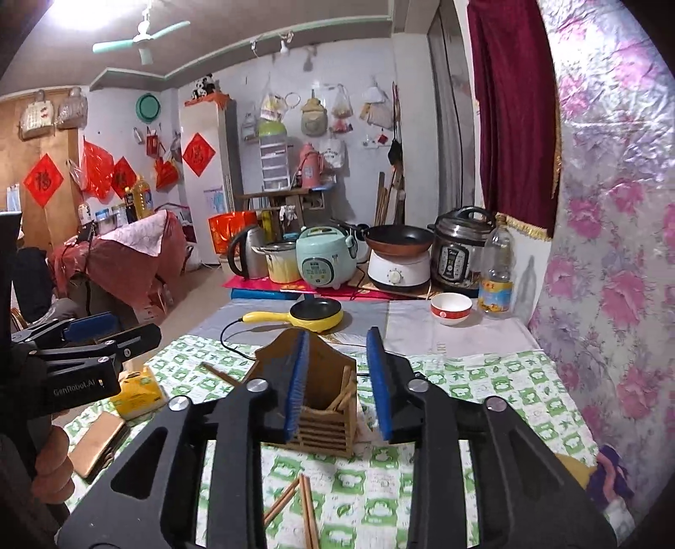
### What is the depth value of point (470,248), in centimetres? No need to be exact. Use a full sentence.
Looking through the camera, point (470,248) is about 76 centimetres away.

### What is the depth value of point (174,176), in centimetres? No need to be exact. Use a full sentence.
Looking through the camera, point (174,176) is about 238 centimetres away.

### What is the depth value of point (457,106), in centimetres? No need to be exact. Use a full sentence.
Looking through the camera, point (457,106) is about 172 centimetres away.

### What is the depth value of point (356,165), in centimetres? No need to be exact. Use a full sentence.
Looking through the camera, point (356,165) is about 224 centimetres away.

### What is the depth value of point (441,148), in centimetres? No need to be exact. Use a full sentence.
Looking through the camera, point (441,148) is about 191 centimetres away.

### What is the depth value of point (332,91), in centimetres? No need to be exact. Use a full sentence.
Looking through the camera, point (332,91) is about 197 centimetres away.

